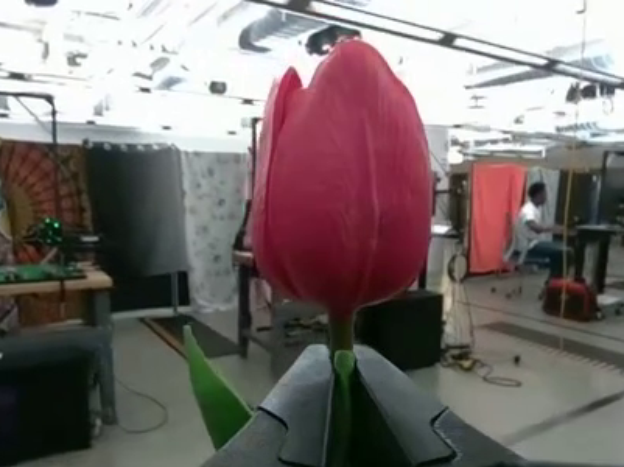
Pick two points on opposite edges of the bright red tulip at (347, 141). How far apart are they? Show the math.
Real span: about 5.1 cm
Opposite edges: (333, 318), (356, 37)
Apparent span = sqrt((356 - 333)^2 + (318 - 37)^2) = 282 px
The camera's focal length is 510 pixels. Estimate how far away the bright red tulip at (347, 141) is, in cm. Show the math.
Depth = focal length * real span / apparent span = 510 * 5.1 / 282 = 9.2 cm
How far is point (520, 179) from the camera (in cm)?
538.9
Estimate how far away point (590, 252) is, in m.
5.215
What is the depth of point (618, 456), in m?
2.579
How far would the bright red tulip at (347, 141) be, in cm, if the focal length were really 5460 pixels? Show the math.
Depth = focal length * real span / apparent span = 5460 * 5.1 / 282 = 98.7 cm
